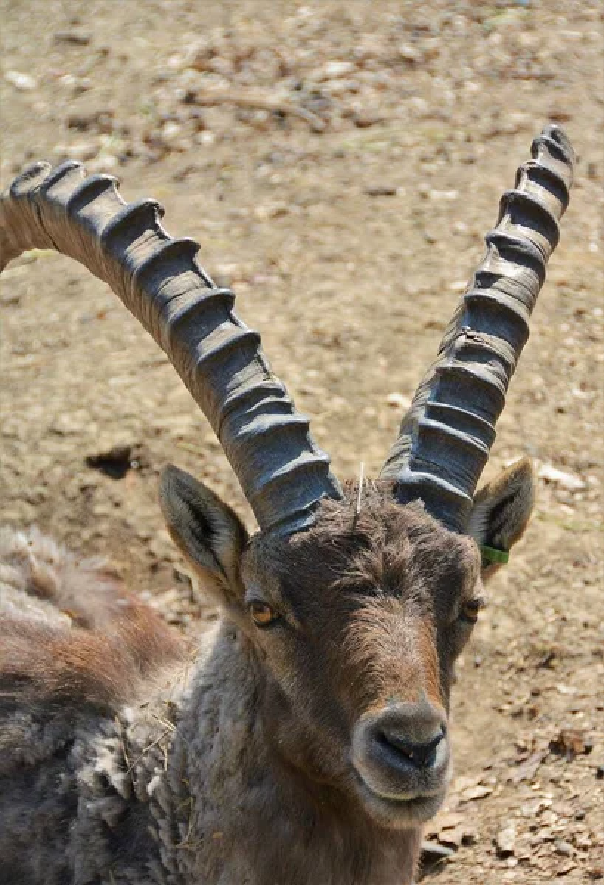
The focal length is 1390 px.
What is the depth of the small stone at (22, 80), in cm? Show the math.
Edge pixels: (5, 76), (36, 86)
Actual size ≈ 39.0 cm
Size in pixels = √((36 − 5)² + (86 − 76)²) = 33 px
Distance from the camera = focal length × actual size / size in pixels = 1390 × 39.0 / 33 = 1642.7 cm
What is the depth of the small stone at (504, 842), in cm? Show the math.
Edge pixels: (508, 823), (504, 858)
Actual size ≈ 20.4 cm
Size in pixels = √((508 − 504)² + (858 − 823)²) = 35 px
Distance from the camera = focal length × actual size / size in pixels = 1390 × 20.4 / 35 = 810.2 cm
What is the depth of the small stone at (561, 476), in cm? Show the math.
Edge pixels: (538, 469), (585, 488)
Actual size ≈ 39.6 cm
Size in pixels = √((585 − 538)² + (488 − 469)²) = 51 px
Distance from the camera = focal length × actual size / size in pixels = 1390 × 39.6 / 51 = 1079.3 cm
